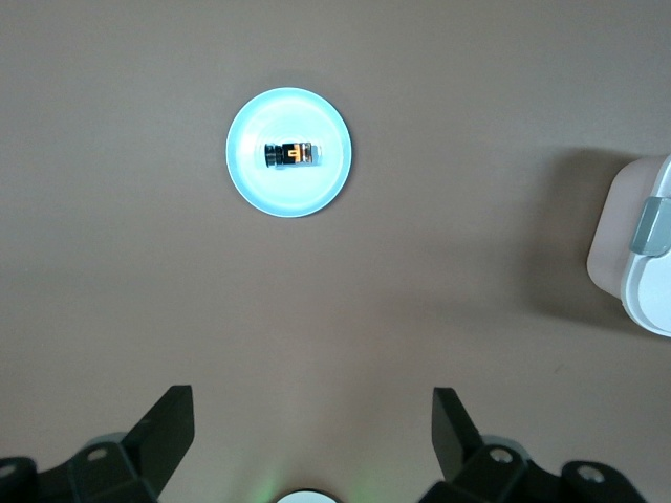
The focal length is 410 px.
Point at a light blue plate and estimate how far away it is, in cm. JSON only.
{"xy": [285, 114], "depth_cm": 59.2}
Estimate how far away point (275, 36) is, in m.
0.58
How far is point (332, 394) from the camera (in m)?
0.67
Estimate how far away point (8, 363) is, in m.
0.70
